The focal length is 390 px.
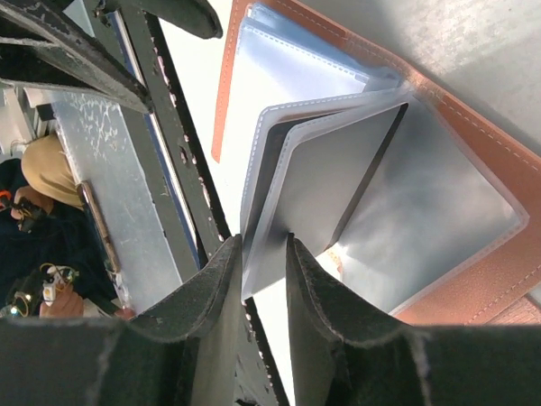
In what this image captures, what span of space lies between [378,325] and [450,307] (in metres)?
0.100

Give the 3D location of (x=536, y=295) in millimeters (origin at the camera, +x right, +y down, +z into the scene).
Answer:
(87, 30, 126)

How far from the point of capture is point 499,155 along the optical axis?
121mm

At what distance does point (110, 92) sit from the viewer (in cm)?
14.5

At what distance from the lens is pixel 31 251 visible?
1.001 m

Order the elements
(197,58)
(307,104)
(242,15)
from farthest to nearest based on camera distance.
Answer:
(197,58), (242,15), (307,104)

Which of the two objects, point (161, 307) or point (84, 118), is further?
point (84, 118)

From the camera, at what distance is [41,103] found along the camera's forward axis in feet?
2.338

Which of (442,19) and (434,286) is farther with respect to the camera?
(434,286)

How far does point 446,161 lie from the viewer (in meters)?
0.136

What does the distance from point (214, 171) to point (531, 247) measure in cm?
20.2

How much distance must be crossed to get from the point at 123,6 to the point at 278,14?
0.198 m

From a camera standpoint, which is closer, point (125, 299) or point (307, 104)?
point (307, 104)

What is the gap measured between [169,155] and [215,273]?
24.9 centimetres

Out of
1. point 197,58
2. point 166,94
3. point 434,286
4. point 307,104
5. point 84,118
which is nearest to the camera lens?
point 307,104

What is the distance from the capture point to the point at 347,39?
0.498ft

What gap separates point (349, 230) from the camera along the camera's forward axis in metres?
0.187

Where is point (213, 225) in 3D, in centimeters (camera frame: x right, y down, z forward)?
(-4.5, 1.7, 30.5)

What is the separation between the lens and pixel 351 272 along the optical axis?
7.74 inches

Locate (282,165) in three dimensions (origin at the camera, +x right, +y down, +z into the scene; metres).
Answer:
(0.004, -0.011, 0.114)

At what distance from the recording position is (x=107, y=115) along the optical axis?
429mm

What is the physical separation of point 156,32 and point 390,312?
24.8 centimetres

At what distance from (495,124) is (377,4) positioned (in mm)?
59
